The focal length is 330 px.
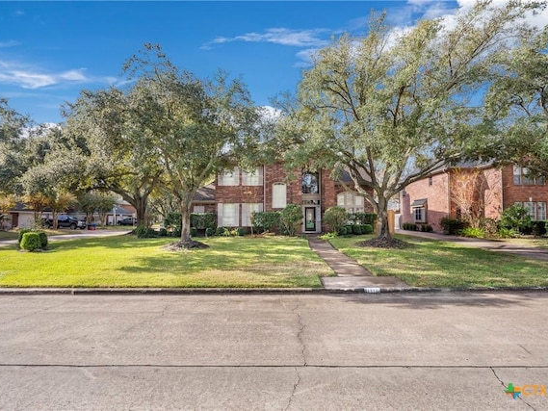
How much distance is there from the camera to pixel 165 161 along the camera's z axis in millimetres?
16571

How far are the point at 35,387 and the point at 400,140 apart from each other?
12.7 meters

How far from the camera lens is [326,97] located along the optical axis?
54.2 ft

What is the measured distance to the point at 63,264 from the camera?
1175 centimetres

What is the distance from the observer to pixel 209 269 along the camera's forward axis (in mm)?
10856

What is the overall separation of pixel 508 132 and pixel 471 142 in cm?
176

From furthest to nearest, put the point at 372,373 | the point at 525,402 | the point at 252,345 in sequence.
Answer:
the point at 252,345, the point at 372,373, the point at 525,402

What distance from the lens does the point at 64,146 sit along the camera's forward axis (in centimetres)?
2089

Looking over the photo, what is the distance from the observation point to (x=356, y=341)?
16.0 ft

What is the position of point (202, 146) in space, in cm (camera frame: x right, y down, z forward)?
(-301, -248, 1414)

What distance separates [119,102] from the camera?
1362 cm

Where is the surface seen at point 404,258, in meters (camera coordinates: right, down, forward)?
(5.13, 2.07, 12.99)

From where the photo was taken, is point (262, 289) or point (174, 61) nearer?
point (262, 289)

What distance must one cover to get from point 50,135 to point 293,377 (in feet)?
82.6

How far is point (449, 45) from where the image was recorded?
14239 millimetres

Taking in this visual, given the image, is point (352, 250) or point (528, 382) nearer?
point (528, 382)

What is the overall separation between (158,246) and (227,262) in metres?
6.82

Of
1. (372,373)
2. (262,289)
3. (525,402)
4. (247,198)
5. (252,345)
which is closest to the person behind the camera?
(525,402)

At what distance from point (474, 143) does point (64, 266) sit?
15051mm

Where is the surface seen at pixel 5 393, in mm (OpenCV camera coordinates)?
(-2768, 1935, 3472)

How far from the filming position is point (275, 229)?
83.8 ft

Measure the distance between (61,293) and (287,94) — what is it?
1268cm

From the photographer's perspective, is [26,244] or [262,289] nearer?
[262,289]
